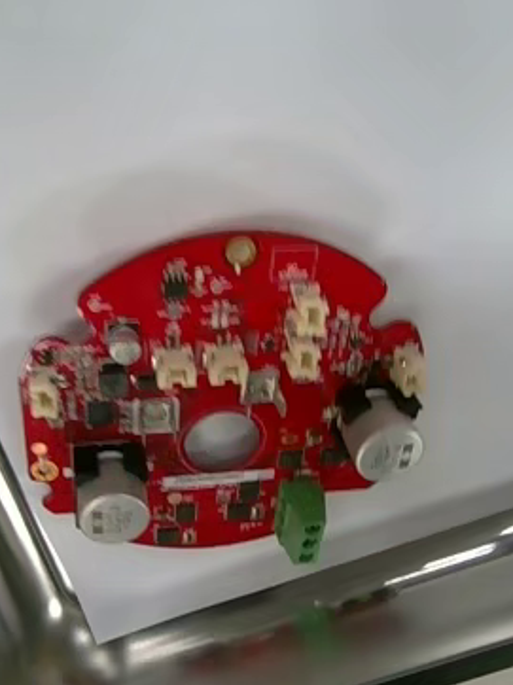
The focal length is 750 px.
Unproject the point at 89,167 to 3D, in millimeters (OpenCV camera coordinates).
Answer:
(-34, -36, 151)

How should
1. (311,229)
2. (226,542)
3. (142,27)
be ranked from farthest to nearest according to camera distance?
(226,542) > (311,229) > (142,27)

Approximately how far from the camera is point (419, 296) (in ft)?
0.59

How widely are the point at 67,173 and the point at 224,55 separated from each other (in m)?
0.04

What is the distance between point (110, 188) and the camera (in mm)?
153

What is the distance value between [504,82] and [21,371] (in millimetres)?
121

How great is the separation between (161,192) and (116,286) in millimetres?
24

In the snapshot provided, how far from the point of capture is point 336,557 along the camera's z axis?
21.0 centimetres

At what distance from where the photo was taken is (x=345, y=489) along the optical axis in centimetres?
19.5

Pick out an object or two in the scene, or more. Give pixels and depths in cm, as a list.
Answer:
- round red circuit board [226, 396]: 16.8 cm

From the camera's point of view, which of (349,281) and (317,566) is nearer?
(349,281)

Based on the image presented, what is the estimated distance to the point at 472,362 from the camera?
19.2 centimetres

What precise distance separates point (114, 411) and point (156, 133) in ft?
0.20

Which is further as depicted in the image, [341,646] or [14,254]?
[341,646]

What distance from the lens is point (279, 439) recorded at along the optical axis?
180mm

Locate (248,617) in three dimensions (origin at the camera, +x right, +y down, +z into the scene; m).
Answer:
(-0.002, 0.077, 0.205)

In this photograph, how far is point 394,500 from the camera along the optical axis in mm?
206

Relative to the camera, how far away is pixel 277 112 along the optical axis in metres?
0.15
